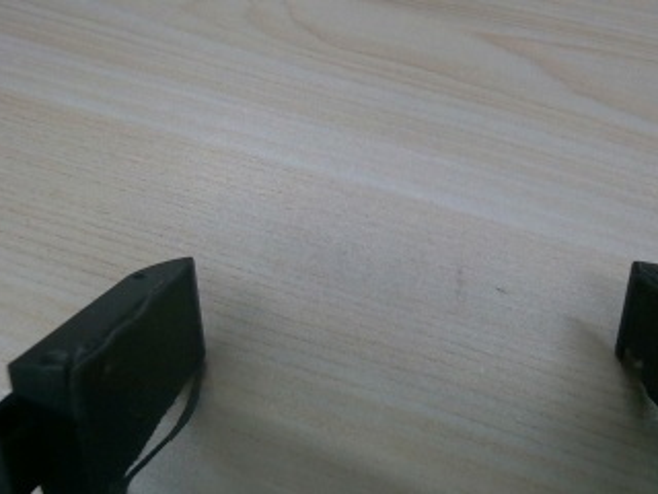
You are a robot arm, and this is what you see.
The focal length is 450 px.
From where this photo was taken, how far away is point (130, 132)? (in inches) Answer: About 5.5 inches from the camera.
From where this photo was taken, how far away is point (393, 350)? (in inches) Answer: About 4.1 inches from the camera.
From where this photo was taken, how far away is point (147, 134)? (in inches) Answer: About 5.5 inches from the camera.
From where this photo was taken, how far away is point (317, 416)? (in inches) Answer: About 3.9 inches from the camera.
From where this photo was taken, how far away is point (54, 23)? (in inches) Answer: About 6.6 inches from the camera.
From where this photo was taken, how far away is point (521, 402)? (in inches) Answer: About 3.8 inches from the camera.
